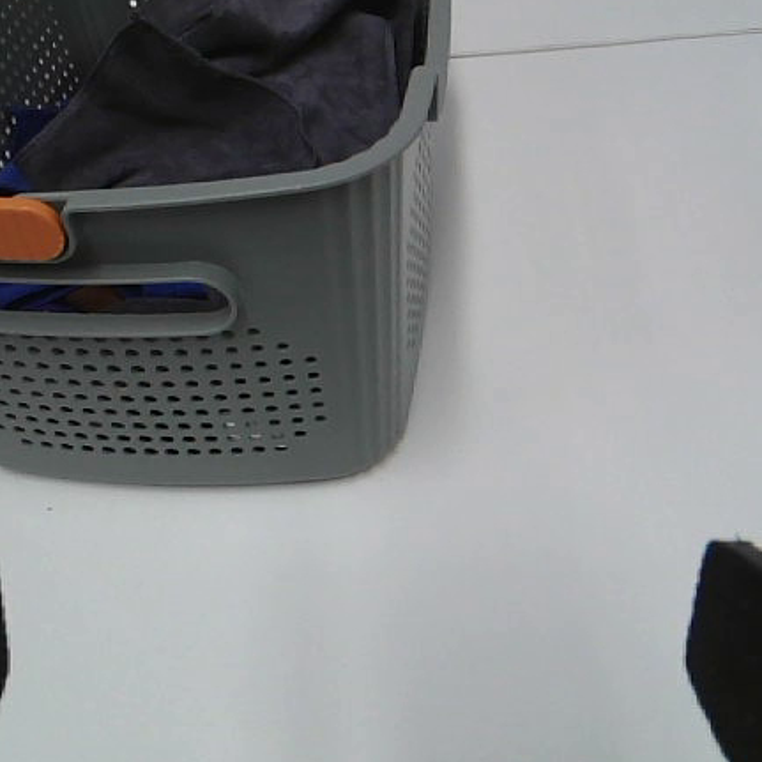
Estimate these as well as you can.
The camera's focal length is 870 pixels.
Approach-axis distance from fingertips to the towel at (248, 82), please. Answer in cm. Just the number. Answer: 39.0
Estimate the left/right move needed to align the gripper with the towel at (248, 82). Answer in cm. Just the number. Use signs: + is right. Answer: -4.8
